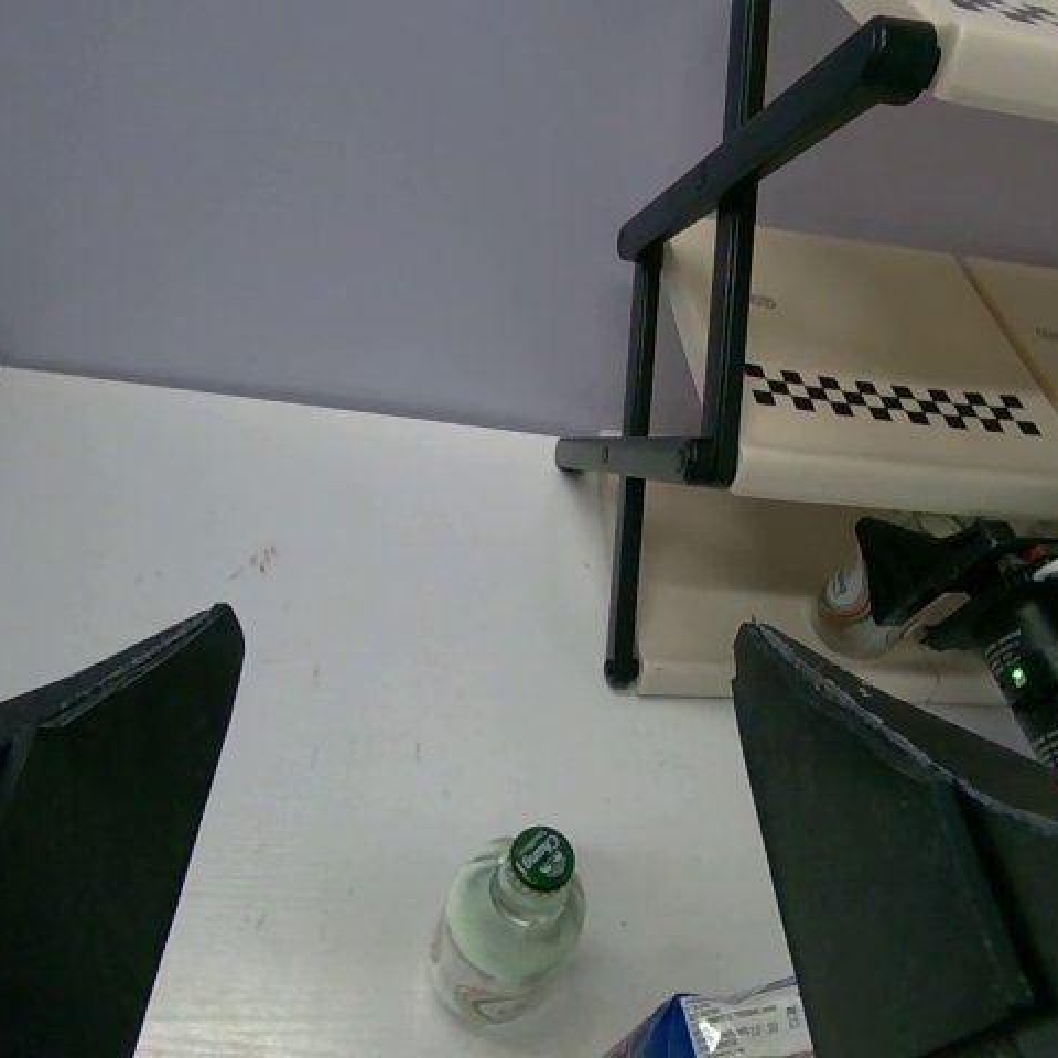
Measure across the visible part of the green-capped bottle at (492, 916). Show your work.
Real size ≈ 6.2 cm
Endpoints: (445, 901), (577, 945)
Size in the image = √((577 − 445)² + (945 − 901)²) = 139 px
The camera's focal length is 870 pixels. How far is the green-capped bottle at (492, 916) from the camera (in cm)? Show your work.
Distance = focal length × real size / size in the image = 870 × 6.2 / 139 = 38.8 cm
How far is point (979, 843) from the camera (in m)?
0.070
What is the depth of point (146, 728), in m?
0.113
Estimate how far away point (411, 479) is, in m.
0.710
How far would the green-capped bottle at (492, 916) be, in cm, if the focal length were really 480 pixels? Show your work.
Distance = focal length × real size / size in the image = 480 × 6.2 / 139 = 21.4 cm
